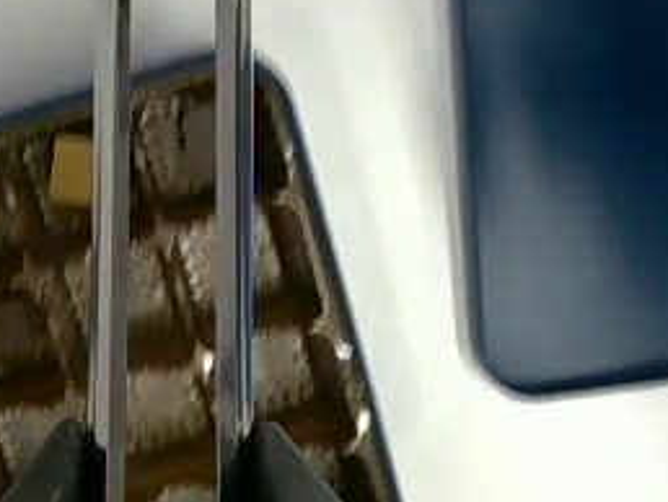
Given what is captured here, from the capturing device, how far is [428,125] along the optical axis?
14.79 inches

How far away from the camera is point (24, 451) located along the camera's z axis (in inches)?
13.54

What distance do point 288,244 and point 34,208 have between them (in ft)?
0.289

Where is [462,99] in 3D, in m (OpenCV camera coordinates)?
(0.044, -0.053, 0.374)

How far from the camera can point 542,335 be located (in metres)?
0.397

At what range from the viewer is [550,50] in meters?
0.379

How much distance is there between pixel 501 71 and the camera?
0.377 metres

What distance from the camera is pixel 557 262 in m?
0.393

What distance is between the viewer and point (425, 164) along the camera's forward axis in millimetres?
378

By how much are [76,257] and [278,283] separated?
72mm

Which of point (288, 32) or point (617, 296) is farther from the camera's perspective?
point (617, 296)

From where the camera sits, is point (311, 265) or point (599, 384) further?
point (599, 384)

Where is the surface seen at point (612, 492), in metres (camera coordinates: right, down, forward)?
(0.109, 0.096, 0.415)

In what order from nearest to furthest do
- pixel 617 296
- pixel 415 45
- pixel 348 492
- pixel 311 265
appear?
pixel 311 265 < pixel 348 492 < pixel 415 45 < pixel 617 296

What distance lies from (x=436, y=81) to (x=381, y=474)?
0.140 meters

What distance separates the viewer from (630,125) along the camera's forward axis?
39.0 centimetres

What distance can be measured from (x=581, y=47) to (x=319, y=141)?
9.9cm

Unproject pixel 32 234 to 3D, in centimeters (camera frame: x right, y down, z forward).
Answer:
(-10.3, -0.6, 33.9)

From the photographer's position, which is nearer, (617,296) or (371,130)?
(371,130)

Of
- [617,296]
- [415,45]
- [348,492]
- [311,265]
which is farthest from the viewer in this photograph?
[617,296]

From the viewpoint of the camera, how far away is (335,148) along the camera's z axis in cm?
37.0

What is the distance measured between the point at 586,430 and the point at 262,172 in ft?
0.585
